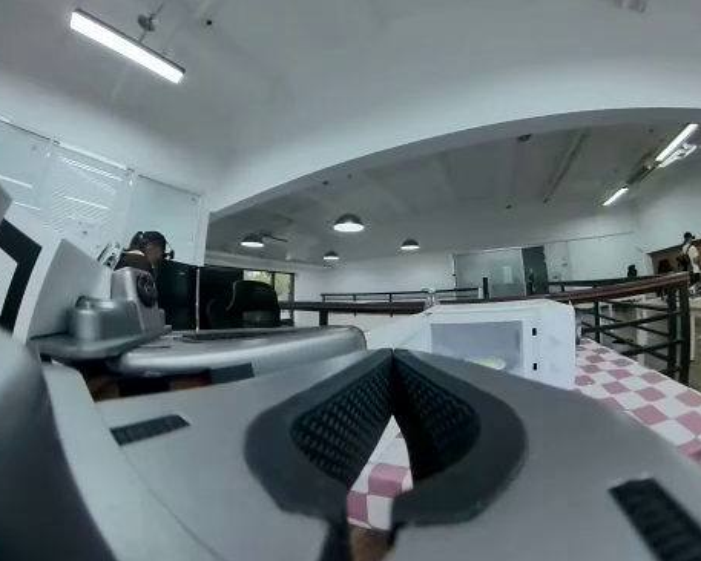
From where this photo was taken, how far away is the spot at [293, 272]? The depth is 6.44 meters.
What distance separates the spot at [183, 224] from the camera? It's 2.77 meters away.
Using depth, how far is the microwave @ [496, 333] from the spot at [594, 166]? 4.61 meters
In terms of distance to the camera, which is greater: the microwave @ [496, 333] or the spot at [528, 261]? The spot at [528, 261] is deeper.
